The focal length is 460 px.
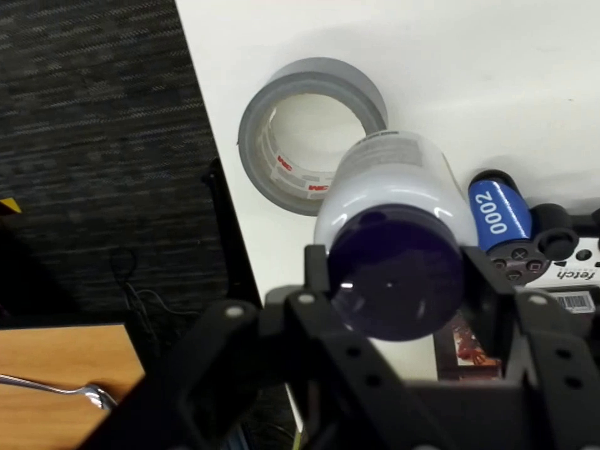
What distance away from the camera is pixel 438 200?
167 mm

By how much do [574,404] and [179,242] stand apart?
4.468 feet

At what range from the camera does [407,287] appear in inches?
6.09

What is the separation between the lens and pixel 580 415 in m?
0.075

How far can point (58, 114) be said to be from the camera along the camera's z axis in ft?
4.079

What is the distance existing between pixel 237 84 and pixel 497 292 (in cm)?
27.0

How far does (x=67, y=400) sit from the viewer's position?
0.650 metres

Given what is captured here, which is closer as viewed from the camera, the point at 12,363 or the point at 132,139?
the point at 12,363

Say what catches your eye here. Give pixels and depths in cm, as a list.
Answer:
- blue game controller [499,212]: 31.7 cm
- grey masking tape [262,150]: 33.1 cm

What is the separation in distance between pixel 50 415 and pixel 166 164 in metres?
0.741

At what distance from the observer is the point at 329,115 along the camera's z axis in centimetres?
34.6

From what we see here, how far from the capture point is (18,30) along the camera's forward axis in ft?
3.776

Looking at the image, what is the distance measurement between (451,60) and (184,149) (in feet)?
3.343

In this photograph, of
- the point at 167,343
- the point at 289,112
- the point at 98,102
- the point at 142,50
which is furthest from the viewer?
the point at 167,343

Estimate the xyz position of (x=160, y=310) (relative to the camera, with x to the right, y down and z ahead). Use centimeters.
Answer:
(-45.4, 27.8, 150.6)

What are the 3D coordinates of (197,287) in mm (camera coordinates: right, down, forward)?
(-318, 196, 1440)

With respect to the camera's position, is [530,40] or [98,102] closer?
[530,40]

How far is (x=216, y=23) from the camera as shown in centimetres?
32.8
